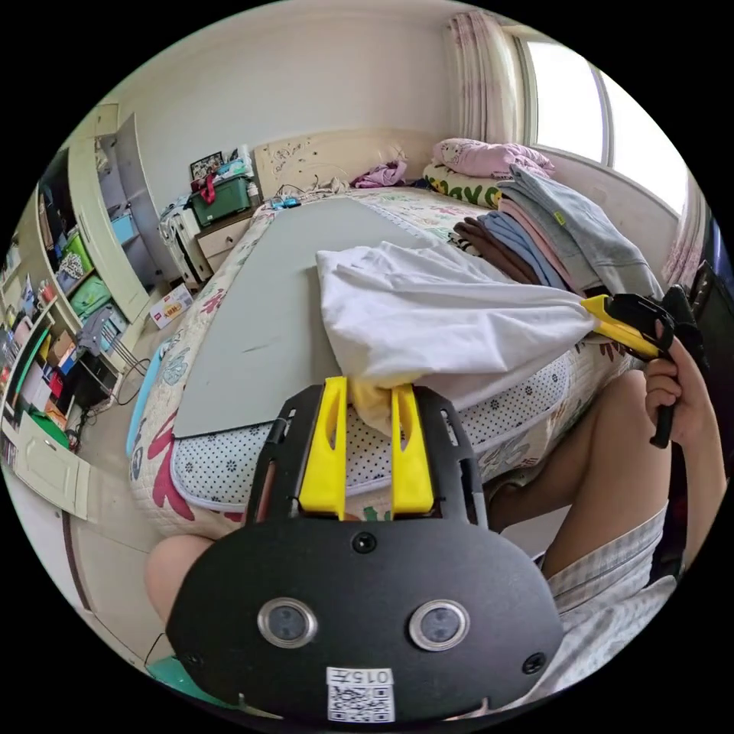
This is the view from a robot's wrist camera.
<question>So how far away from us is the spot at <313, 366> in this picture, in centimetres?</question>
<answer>Close to 24 centimetres.</answer>
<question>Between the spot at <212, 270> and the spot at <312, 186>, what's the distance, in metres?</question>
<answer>approx 1.11 metres</answer>
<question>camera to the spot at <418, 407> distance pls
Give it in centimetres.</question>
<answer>Its depth is about 10 centimetres.</answer>
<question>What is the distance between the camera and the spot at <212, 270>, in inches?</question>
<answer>55 inches, roughly.</answer>
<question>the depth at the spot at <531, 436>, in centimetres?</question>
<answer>I'd estimate 23 centimetres.</answer>
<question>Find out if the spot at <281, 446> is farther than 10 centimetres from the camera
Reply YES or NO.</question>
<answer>NO.</answer>
